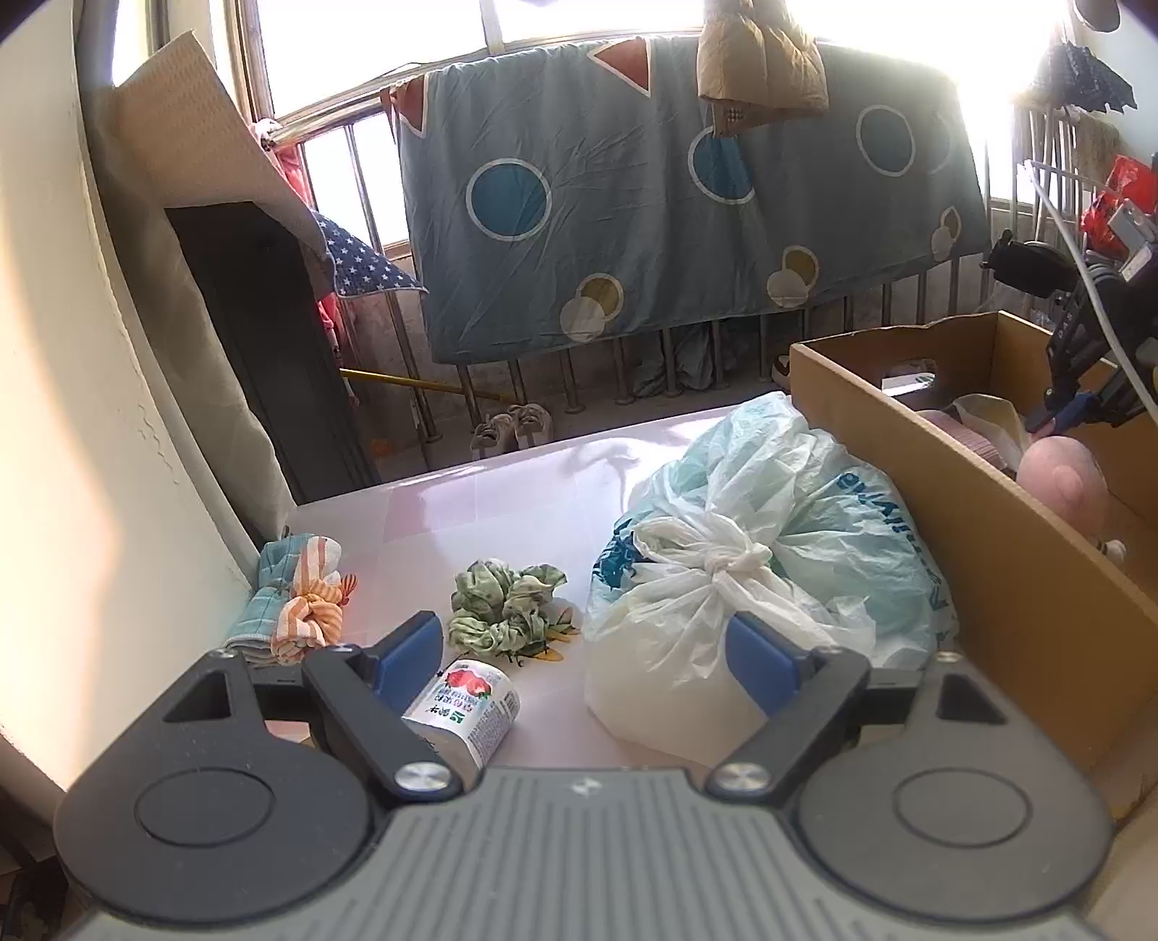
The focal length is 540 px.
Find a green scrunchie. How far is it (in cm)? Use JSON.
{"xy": [506, 608], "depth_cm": 37.8}
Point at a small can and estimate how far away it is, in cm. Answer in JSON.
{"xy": [467, 713], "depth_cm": 27.6}
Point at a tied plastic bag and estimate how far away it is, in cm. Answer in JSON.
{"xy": [724, 572], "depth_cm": 27.0}
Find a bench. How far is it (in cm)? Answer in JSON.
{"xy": [470, 499], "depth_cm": 54.2}
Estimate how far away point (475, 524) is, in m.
0.51
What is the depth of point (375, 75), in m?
1.31
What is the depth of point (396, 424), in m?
1.61
